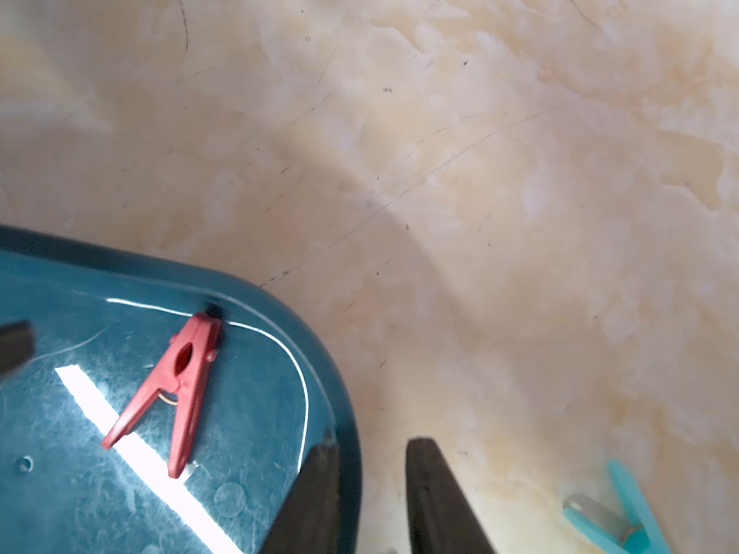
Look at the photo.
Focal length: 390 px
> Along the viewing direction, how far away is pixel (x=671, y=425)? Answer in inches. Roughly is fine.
7 inches
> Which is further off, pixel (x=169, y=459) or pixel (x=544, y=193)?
pixel (x=544, y=193)
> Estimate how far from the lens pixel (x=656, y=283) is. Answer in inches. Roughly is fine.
7 inches
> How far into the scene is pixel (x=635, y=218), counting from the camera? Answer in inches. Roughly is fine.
7 inches
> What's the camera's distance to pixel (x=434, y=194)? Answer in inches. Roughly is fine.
7 inches
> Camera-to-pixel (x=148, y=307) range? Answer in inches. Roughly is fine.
6 inches
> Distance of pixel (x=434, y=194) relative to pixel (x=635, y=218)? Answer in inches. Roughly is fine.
4 inches
